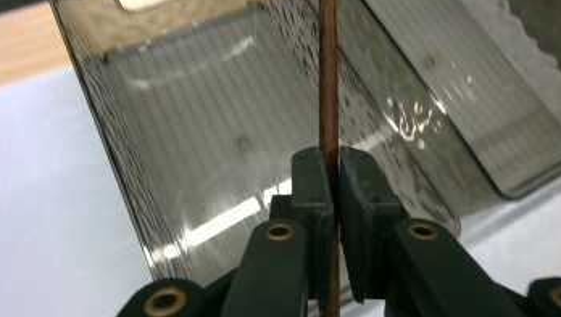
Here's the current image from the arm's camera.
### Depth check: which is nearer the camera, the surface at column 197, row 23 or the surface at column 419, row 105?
surface at column 419, row 105

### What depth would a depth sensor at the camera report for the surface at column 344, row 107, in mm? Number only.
254

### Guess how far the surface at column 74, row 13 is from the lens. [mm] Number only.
253

